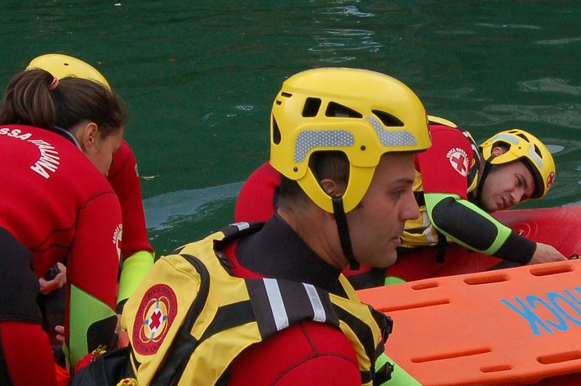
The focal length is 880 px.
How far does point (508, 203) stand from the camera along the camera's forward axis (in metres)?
4.07

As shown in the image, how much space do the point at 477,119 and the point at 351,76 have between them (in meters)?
5.47

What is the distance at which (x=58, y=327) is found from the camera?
3155 millimetres

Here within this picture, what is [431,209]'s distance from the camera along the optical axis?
372 centimetres

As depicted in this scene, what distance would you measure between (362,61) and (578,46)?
2324 millimetres

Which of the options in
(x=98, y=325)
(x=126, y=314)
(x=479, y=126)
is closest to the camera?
(x=126, y=314)

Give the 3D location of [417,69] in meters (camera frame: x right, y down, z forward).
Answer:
(1.22, -1.17, 8.44)

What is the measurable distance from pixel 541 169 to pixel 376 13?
22.8 ft

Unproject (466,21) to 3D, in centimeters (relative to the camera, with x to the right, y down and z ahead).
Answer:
(204, -196, 1020)

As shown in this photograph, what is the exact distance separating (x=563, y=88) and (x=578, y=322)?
5227 mm

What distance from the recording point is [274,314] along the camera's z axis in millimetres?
1628

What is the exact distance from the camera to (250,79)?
325 inches

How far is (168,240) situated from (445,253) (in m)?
1.94

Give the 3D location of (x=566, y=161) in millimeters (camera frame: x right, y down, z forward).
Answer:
(2027, -233, 6328)

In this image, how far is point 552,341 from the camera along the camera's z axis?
9.56 ft

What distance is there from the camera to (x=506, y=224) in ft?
14.1

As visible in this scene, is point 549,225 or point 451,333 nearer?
point 451,333

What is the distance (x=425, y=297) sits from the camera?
327 centimetres

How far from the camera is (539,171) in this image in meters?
4.02

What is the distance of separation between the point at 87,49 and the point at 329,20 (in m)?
2.75

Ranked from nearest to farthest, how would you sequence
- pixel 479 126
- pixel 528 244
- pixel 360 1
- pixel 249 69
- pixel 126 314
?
1. pixel 126 314
2. pixel 528 244
3. pixel 479 126
4. pixel 249 69
5. pixel 360 1

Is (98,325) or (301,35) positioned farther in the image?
(301,35)

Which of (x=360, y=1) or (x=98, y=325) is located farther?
(x=360, y=1)
